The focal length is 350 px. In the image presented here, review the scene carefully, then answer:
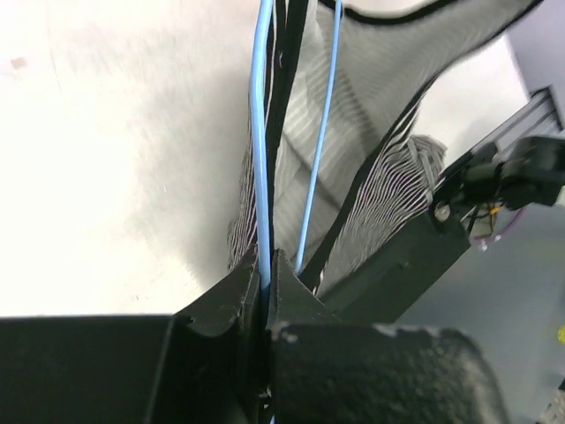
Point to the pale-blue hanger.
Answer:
(259, 132)

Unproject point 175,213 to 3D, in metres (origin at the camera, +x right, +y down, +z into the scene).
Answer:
(-0.113, -0.003, 0.372)

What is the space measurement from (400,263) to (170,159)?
344 mm

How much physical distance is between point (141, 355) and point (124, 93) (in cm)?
38.0

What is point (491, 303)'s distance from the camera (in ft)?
1.932

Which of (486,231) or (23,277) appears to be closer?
(23,277)

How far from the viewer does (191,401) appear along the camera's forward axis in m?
0.043

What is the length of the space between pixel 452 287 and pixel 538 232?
9.96 inches

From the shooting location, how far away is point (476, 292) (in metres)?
0.573

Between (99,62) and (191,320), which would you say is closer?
(191,320)

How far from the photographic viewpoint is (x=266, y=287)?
0.101 meters

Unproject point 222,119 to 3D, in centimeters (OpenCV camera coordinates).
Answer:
(-6.6, -11.0, 39.6)

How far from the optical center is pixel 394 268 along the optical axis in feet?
1.628

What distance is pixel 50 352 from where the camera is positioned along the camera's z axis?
32 millimetres

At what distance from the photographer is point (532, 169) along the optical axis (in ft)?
1.413

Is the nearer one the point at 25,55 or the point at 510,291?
the point at 25,55

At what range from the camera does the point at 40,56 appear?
0.322 m

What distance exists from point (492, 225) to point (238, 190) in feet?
1.488
